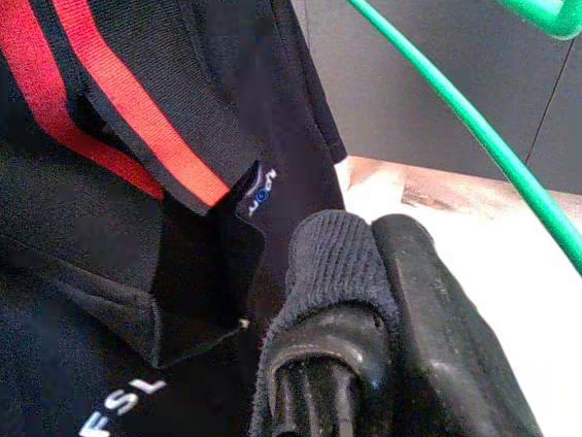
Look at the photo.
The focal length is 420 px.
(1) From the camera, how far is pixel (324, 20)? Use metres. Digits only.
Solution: 0.602
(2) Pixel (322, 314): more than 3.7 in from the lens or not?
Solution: No
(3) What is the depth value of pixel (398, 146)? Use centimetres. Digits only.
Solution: 73.0
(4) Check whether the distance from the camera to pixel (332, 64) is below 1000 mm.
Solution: Yes
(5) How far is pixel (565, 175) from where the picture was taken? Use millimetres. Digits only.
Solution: 652
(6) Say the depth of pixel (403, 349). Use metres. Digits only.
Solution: 0.059
